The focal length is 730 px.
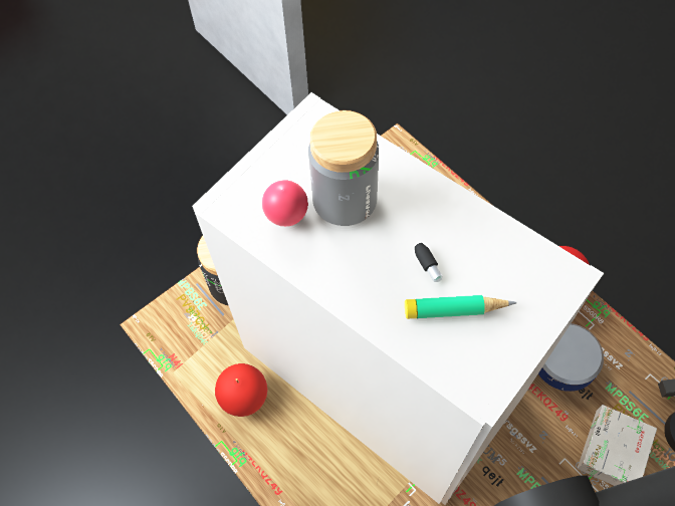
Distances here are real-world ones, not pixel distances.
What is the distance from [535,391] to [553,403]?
0.087 ft

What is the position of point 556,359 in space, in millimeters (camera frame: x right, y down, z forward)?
(282, 138, 952)

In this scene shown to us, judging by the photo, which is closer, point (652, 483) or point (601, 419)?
point (652, 483)

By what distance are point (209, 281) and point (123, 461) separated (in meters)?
0.961

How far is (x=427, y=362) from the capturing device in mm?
618

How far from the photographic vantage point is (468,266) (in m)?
0.661

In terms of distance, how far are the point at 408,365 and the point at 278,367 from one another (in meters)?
0.363

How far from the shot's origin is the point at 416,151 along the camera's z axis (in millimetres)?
1158

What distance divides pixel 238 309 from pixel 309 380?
0.397 feet

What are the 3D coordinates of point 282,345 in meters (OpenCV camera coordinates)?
(-0.063, 0.107, 0.848)

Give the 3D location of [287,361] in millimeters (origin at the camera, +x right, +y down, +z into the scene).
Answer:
(-60, 132, 890)

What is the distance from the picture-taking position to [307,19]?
2.433m

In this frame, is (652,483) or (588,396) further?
(588,396)

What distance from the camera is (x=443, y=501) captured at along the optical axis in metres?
0.893

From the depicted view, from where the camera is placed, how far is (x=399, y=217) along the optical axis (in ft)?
2.255

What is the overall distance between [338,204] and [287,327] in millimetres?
185

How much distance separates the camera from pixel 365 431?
883 mm

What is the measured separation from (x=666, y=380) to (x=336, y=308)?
0.537 m

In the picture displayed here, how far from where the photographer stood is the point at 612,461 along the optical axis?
89.5 centimetres

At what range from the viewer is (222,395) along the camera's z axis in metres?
0.918
